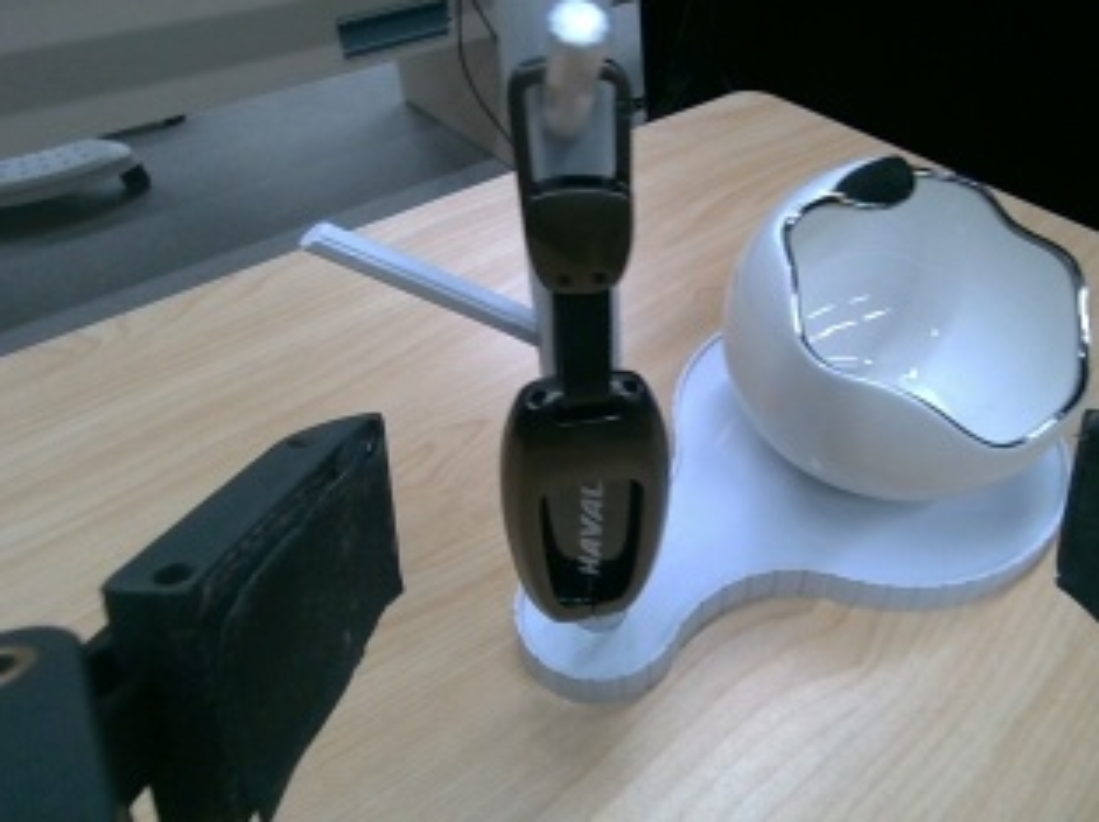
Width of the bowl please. Looks like 4.8 inches.
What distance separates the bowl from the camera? I'd say 13.1 inches.
